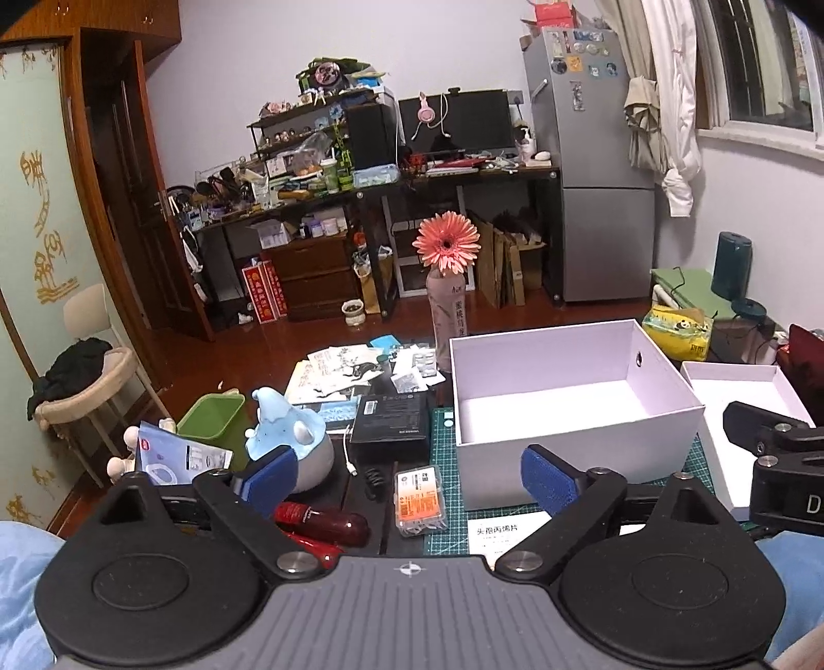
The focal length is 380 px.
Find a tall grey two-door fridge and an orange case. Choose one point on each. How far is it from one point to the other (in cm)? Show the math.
Tall grey two-door fridge: pixel (587, 170), depth ≈ 144.9 cm
Orange case: pixel (420, 495), depth ≈ 41.0 cm
Difference in the image plane ≈ 127.8 cm
Depth difference = 144.9 - 41.0 = 103.9 cm
Straight-line distance = sqrt(difference in the image plane^2 + depth difference^2) = sqrt(127.8^2 + 103.9^2) = 164.7 cm
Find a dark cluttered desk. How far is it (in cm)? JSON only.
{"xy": [378, 190], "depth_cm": 164.2}
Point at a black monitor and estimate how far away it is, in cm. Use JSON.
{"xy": [458, 123], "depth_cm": 177.3}
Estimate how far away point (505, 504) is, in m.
0.40
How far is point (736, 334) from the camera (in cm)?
93.7
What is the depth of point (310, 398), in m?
0.59
